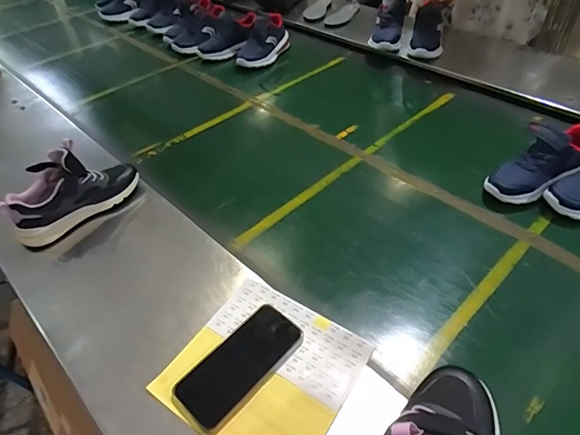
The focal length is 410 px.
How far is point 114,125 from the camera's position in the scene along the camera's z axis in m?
1.15

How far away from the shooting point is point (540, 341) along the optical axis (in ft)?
1.80

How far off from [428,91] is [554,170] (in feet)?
1.43

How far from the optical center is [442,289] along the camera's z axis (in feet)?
2.02

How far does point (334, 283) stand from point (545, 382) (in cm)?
29.8

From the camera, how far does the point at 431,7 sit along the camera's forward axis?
1.05 m

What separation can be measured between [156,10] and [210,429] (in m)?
1.32

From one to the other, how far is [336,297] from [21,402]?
1069 mm

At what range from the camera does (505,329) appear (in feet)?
1.85

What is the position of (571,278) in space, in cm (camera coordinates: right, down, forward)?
(42.3, 9.2, 61.4)

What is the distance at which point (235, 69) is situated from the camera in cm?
117.3

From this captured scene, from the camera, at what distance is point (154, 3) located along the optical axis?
1339 mm

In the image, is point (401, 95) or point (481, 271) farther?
point (401, 95)

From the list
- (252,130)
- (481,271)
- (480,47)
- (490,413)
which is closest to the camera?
(490,413)

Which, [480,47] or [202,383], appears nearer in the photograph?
[202,383]

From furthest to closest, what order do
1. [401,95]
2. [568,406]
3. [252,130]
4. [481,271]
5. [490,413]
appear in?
[401,95] > [252,130] > [481,271] > [568,406] > [490,413]

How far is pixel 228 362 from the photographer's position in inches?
20.48

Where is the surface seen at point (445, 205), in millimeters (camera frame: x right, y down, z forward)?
(271, -21, 714)

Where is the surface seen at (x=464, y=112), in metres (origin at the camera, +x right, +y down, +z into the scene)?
(0.457, -0.274, 1.071)

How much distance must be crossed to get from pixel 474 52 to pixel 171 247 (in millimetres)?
1097

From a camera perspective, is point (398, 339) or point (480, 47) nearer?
point (398, 339)

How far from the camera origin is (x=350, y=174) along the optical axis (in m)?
0.80

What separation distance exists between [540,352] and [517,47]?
0.99 m
